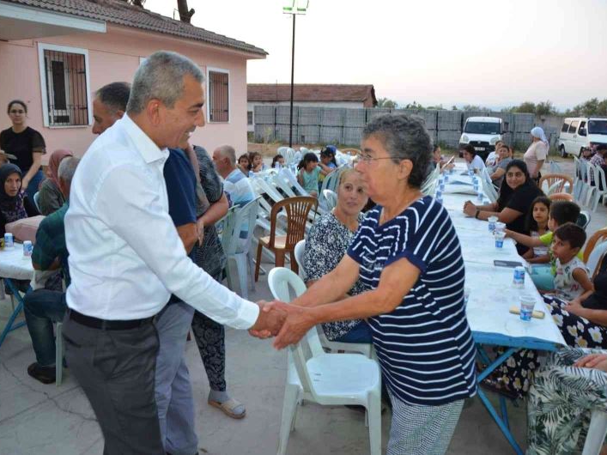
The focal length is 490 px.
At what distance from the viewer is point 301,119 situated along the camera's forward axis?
29243mm

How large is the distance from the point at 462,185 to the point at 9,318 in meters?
6.55

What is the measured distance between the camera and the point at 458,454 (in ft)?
9.15

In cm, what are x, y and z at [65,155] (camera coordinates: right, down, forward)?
(-183, -55, 373)

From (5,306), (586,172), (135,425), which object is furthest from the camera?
(586,172)

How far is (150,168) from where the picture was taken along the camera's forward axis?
1.53 metres

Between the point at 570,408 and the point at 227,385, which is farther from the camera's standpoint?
the point at 227,385

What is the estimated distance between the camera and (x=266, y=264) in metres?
6.34

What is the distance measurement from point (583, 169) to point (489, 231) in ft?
28.5

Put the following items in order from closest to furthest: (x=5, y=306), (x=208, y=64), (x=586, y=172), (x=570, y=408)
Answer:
(x=570, y=408)
(x=5, y=306)
(x=586, y=172)
(x=208, y=64)

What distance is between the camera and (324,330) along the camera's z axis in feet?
9.86

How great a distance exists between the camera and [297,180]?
27.0ft

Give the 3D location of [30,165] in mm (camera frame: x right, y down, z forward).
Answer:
(-3449, -786, 6121)

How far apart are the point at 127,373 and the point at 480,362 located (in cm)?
285

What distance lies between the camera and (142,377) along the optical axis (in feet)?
5.40

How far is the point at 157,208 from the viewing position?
1.48 metres

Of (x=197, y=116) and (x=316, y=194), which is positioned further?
(x=316, y=194)

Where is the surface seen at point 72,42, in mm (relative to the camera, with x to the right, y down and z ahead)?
(-5300, -4245, 11148)

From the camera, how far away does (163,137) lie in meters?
1.61

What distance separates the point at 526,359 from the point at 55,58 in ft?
37.8

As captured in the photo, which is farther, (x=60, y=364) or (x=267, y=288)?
(x=267, y=288)

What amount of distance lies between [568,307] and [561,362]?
2.60 ft

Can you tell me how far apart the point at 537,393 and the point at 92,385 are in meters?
2.11
